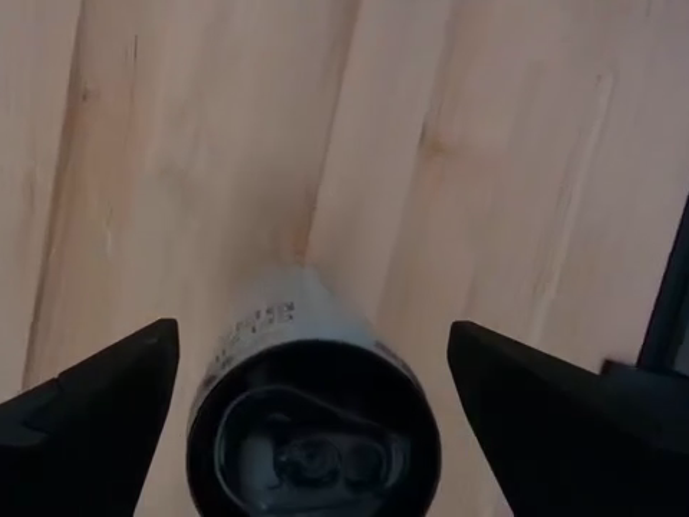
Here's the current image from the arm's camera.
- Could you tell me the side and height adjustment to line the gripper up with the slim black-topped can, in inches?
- 0.1 inches to the left, 0.4 inches down
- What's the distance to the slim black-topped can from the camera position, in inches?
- About 3.7 inches
